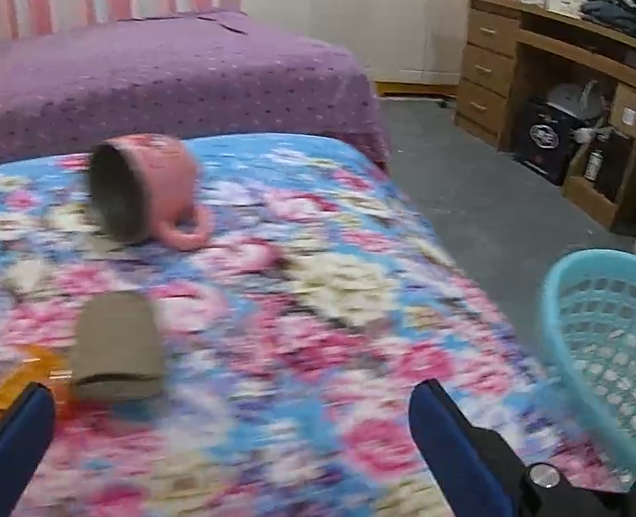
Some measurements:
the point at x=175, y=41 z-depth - 1.196m.
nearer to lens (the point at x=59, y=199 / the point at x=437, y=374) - The point at x=437, y=374.
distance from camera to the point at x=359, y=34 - 2.361m.
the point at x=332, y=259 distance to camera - 0.299m.
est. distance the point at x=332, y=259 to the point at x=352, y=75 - 0.854m.
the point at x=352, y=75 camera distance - 1.021m.
